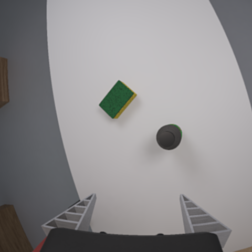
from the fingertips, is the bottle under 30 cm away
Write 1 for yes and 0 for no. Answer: 1
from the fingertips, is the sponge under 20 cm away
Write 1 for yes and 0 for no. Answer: 0
